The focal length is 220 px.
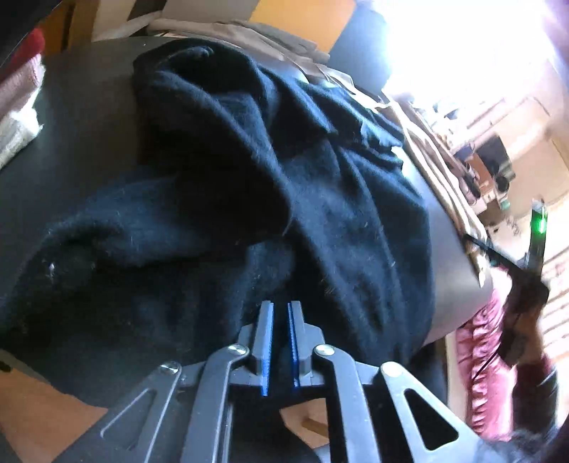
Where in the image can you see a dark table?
(85,117)

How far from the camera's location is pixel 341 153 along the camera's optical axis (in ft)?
0.73

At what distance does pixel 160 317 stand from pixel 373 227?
0.641 ft

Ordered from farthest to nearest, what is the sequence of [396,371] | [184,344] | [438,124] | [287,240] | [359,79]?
1. [438,124]
2. [359,79]
3. [287,240]
4. [184,344]
5. [396,371]

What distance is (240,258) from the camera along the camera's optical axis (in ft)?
0.44

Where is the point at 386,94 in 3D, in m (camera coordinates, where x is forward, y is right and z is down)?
(0.886, 0.580, -0.839)

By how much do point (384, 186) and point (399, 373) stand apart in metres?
0.22

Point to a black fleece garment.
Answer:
(270,185)

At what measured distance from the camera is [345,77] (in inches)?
27.11

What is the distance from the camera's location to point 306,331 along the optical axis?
9.4 centimetres

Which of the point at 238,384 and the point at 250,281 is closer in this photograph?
the point at 238,384

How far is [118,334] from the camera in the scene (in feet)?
0.30

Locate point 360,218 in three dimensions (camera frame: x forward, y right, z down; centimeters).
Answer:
(19.9, 7.5, -2.7)

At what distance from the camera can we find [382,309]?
0.561 feet

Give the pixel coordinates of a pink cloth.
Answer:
[479, 355]

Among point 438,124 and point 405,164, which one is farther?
point 438,124

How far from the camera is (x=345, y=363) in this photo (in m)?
0.07

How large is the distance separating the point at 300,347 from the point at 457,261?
1.448ft

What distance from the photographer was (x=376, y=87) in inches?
32.78

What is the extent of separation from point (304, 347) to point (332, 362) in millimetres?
15
